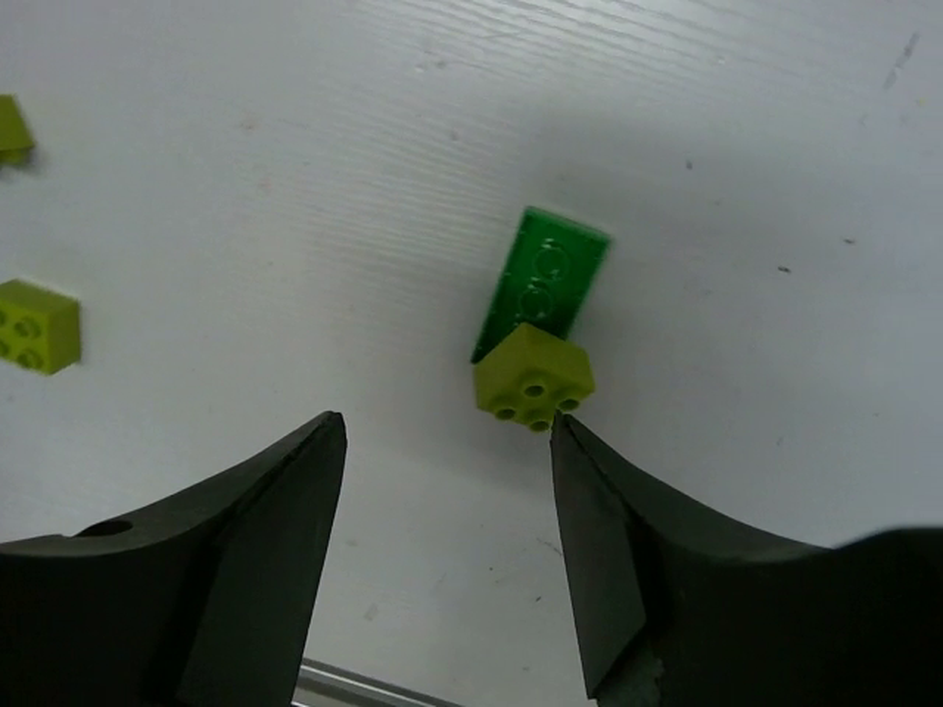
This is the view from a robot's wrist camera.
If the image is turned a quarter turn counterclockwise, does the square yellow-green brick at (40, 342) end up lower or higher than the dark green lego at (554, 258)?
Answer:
Lower.
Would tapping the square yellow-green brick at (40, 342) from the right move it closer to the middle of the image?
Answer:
No.
